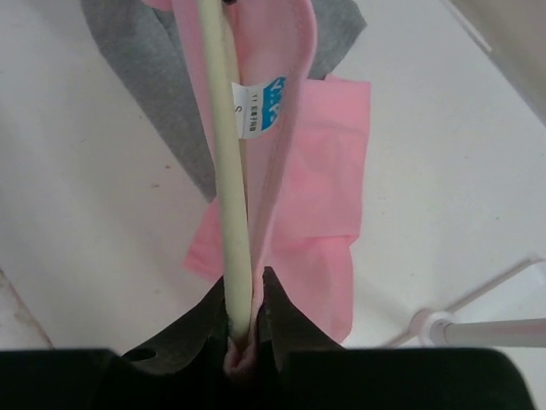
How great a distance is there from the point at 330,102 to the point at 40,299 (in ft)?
1.367

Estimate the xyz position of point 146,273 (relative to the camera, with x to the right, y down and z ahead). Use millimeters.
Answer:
(-140, 75, 439)

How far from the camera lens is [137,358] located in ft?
0.226

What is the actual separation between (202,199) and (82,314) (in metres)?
0.180

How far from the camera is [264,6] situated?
0.158 metres

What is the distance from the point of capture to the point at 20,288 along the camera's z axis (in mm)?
410

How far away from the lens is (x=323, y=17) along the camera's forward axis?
56.9 centimetres

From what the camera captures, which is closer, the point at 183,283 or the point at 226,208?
the point at 226,208

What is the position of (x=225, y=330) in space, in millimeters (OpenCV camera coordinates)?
(-11, 28, 89)

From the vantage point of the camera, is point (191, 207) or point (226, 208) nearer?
point (226, 208)

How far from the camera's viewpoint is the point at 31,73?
0.473m

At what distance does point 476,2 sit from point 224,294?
69.5 centimetres

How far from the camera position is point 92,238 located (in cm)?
43.7

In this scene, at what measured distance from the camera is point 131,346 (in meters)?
0.416

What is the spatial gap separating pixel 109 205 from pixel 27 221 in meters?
0.087

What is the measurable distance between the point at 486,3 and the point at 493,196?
0.298m

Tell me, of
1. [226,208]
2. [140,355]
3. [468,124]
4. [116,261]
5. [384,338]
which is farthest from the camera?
[468,124]

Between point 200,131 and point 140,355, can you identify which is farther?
point 200,131

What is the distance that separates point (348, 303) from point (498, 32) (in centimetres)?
47.9

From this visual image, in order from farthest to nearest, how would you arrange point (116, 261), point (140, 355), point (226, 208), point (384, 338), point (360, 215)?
1. point (360, 215)
2. point (384, 338)
3. point (116, 261)
4. point (226, 208)
5. point (140, 355)

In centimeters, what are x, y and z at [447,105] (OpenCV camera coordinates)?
(24.6, -13.9, 57.8)

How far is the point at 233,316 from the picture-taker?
98 mm

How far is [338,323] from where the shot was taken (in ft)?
1.514
